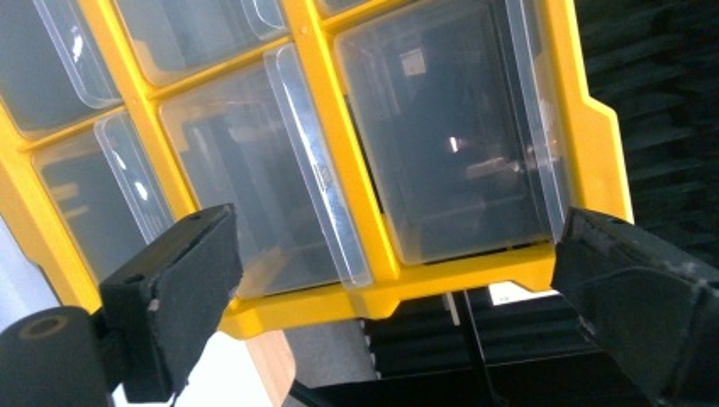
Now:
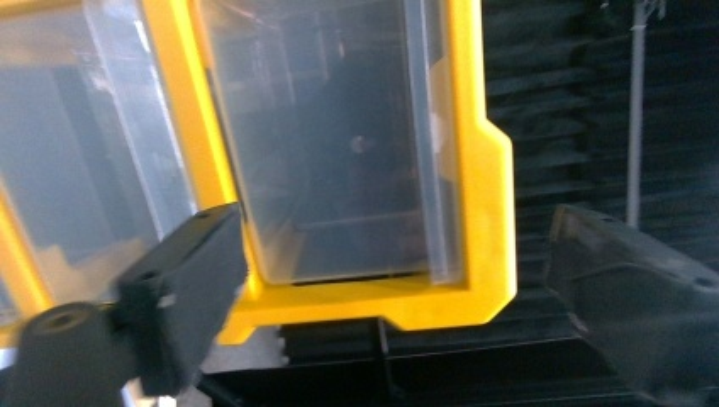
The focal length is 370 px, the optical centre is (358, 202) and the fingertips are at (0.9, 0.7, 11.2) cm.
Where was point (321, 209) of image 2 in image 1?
[432, 203]
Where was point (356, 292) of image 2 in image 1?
[483, 263]
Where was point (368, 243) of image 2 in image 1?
[483, 225]
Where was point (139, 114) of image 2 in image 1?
[302, 135]
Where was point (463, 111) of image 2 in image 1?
[568, 92]
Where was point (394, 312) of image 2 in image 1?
[522, 277]
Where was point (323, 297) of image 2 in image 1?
[453, 270]
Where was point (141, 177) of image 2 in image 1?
[306, 184]
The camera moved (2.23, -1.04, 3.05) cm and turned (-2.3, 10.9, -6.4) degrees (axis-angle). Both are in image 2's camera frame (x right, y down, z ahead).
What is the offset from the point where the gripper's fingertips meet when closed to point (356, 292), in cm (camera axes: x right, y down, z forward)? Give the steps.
Same point in image 1: (483, 263)
Lens distortion: small
Without the rotation = (483, 263) rotated by (2.3, -10.9, 6.4) degrees = (402, 255)
Shift in x = 402 - 356 = 46 px
Pixels from centre = 402 - 358 = 44 px
Depth = (focal length · move right - pixels from centre · move ahead) / shift = (370 · 2.23 - 44 · 3.05) / 46 = (825.1 - 134.2) / 46 = 690.9 / 46 = 15.0 cm
Right of the camera = (x - centre x) · depth / focal length = (356 - 358) · 15.0 / 370 = -0.1 cm
Down from the camera = (y - centre y) · depth / focal length = (292 - 202) · 15.0 / 370 = 3.6 cm
From the fingertips = (right, down, depth) - fingertips = (-0.1, 3.6, 15.0) - (0.9, 0.7, 11.2) = (-1.0, 2.9, 3.8) cm
Between the fingers? no
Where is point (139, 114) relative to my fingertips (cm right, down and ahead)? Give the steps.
Same point in image 1: (302, 135)
Lens distortion: small
Without the rotation = (302, 135) rotated by (2.3, -10.9, 6.4) degrees = (236, 106)
Shift in x = 236 - 139 = 97 px
Pixels from centre = 236 - 358 = -122 px
Depth = (focal length · move right - pixels from centre · move ahead) / shift = (370 · 2.23 - (-122) · 3.05) / 97 = (825.1 - (-372.1)) / 97 = 1197.2 / 97 = 12.3 cm
Right of the camera = (x - centre x) · depth / focal length = (139 - 358) · 12.3 / 370 = -7.3 cm
Down from the camera = (y - centre y) · depth / focal length = (114 - 202) · 12.3 / 370 = -2.9 cm
From the fingertips = (right, down, depth) - fingertips = (-7.3, -2.9, 12.3) - (0.9, 0.7, 11.2) = (-8.2, -3.6, 1.1) cm
Between the fingers? no
